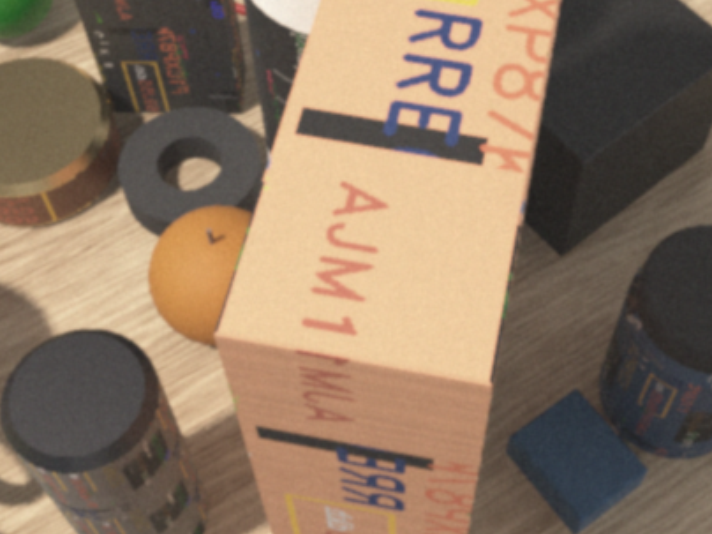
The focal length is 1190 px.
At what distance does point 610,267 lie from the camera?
1.900ft

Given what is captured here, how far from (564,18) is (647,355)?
0.177 m

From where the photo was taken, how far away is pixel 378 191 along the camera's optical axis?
10.01 inches

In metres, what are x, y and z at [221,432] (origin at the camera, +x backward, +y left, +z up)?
(-0.543, 0.060, -0.075)

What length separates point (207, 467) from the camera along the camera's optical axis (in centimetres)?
53.5

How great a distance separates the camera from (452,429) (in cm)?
25.5

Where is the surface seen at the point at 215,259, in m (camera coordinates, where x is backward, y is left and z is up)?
(-0.520, 0.061, 0.003)

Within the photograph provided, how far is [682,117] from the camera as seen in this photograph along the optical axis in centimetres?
55.4

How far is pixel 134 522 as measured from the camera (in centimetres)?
45.0

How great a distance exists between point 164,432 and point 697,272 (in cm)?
21.2

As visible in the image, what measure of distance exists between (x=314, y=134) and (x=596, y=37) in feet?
1.044

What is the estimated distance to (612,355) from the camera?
1.661 feet

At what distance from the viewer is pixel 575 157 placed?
0.514m
